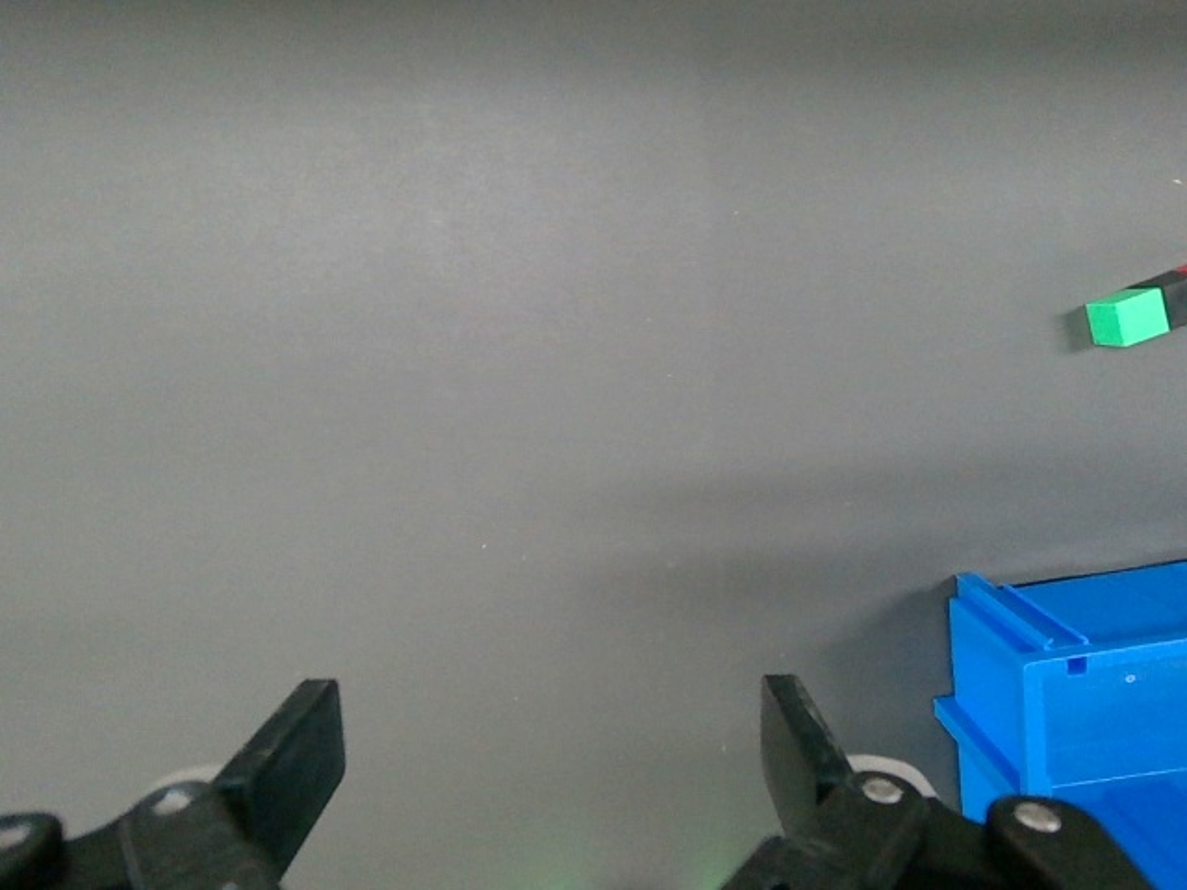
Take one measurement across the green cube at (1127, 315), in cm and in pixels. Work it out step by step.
Real size ~ 4.1 cm
Edge pixels: (1121, 291), (1134, 343)
Size in the image = sqrt((1134 - 1121)**2 + (343 - 291)**2) = 54 px
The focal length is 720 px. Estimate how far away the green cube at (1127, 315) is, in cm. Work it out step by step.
Distance = focal length * real size / size in the image = 720 * 4.1 / 54 = 54.7 cm
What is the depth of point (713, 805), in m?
0.651
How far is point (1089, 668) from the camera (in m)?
0.480
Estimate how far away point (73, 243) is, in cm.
55.1
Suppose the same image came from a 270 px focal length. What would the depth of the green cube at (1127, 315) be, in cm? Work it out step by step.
Distance = focal length * real size / size in the image = 270 * 4.1 / 54 = 20.5 cm
